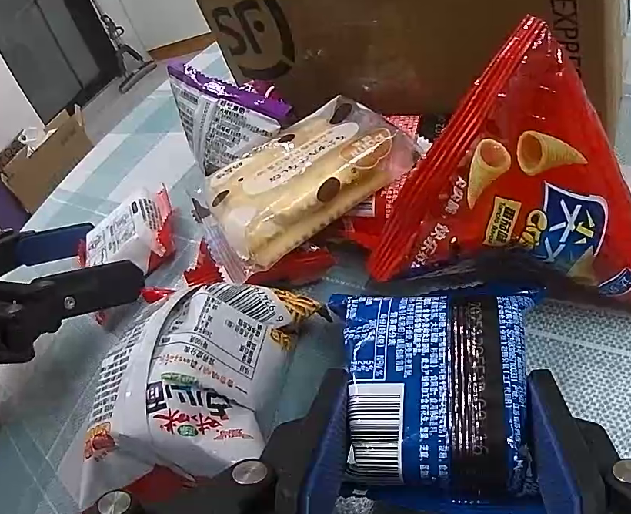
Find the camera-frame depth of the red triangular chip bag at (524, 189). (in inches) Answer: 4.3in.
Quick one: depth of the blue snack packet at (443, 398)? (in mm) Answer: 102mm.
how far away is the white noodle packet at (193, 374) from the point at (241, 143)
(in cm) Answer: 12.0cm.
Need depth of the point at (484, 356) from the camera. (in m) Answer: 0.106m.
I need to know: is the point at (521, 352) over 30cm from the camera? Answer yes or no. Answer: No.
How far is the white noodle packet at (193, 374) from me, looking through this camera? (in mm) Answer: 109mm.
